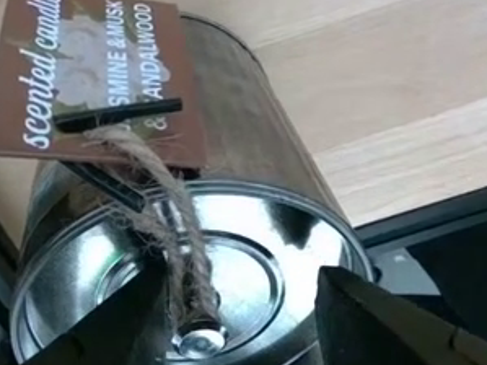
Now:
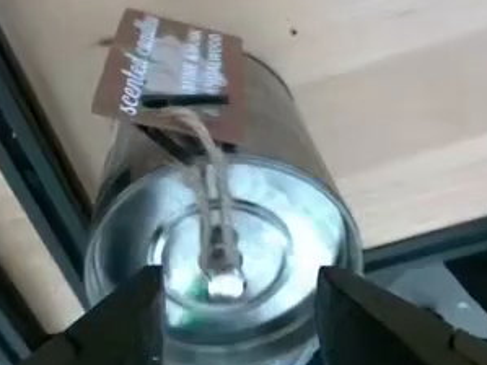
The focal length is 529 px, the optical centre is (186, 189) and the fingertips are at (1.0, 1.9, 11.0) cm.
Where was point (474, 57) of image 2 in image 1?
[441, 21]
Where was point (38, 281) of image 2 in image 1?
out of view
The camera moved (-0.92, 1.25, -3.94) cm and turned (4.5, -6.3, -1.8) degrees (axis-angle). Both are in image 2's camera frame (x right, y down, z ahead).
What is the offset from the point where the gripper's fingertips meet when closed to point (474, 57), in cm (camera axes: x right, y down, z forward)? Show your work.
In image 1: (441, 21)
Lens distortion: small
Corrected for the turn = (441, 21) rotated by (-4.5, 6.3, 1.8) degrees = (515, 66)
Shift in x = 515 - 474 = 41 px
Pixels from centre = 515 - 186 = 329 px
Depth = (focal length × move right - pixels from centre × move ahead) / shift = (529 × (-0.92) - 329 × (-3.94)) / 41 = (-486.68 - (-1296.26)) / 41 = 809.58 / 41 = 19.7 cm
Right of the camera = (x - centre x) × depth / focal length = (474 - 186) × 19.7 / 529 = 10.7 cm
Down from the camera = (y - centre y) × depth / focal length = (57 - 189) × 19.7 / 529 = -4.9 cm
From the fingertips = (right, down, depth) - fingertips = (10.7, -4.9, 19.7) - (1.0, 1.9, 11.0) = (9.7, -6.8, 8.7) cm
Would closing now pinch that exact spot? no
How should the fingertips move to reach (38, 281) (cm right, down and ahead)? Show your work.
In image 1: out of view, so can't triangulate
Depth ≈ 25.7 cm
Right of the camera = (x - centre x) × depth / focal length = (38 - 186) × 25.7 / 529 = -7.2 cm
Down from the camera = (y - centre y) × depth / focal length = (281 - 189) × 25.7 / 529 = 4.5 cm
From the fingertips = (right, down, depth) - fingertips = (-7.2, 4.5, 25.7) - (1.0, 1.9, 11.0) = (-8.2, 2.6, 14.7) cm
Would closing now pinch that exact spot? no
